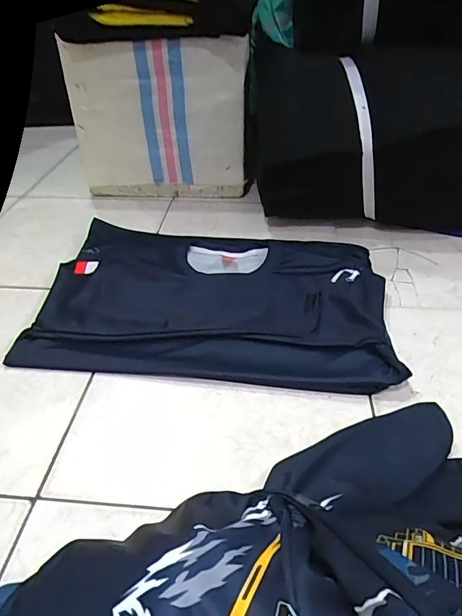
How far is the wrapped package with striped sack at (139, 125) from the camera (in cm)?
102.3
